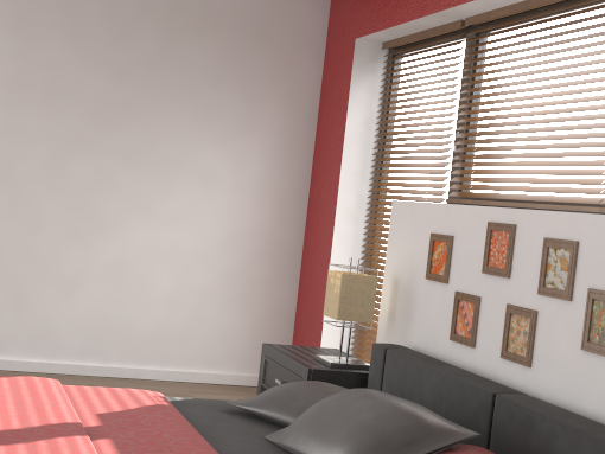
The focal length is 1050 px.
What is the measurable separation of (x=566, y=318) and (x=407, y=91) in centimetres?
250

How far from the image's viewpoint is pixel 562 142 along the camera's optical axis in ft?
14.2

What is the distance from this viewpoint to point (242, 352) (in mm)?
6397

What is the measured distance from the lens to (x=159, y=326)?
622 centimetres

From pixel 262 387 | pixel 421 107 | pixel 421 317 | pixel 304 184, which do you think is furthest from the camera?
pixel 304 184

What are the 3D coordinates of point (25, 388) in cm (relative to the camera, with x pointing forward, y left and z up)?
(372, 100, -58)

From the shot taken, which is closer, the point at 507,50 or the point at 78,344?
the point at 507,50

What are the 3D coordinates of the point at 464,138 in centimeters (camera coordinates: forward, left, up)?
(508, -77, 42)

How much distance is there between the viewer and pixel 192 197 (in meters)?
6.24

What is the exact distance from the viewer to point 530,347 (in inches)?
148

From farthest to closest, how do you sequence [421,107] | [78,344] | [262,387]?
[78,344] → [421,107] → [262,387]

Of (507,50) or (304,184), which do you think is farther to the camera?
(304,184)

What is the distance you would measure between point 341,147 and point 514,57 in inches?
58.6

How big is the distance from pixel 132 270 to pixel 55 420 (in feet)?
9.52

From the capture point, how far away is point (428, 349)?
14.8 ft

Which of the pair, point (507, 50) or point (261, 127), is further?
point (261, 127)

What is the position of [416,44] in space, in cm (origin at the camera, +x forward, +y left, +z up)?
(570, -61, 98)

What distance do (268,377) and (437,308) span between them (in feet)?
3.45

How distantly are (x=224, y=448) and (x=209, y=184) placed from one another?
304cm

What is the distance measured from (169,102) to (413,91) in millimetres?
1475

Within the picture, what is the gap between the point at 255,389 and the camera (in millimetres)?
6325

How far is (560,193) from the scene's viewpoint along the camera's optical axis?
4.31 meters

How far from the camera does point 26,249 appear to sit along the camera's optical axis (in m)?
5.95
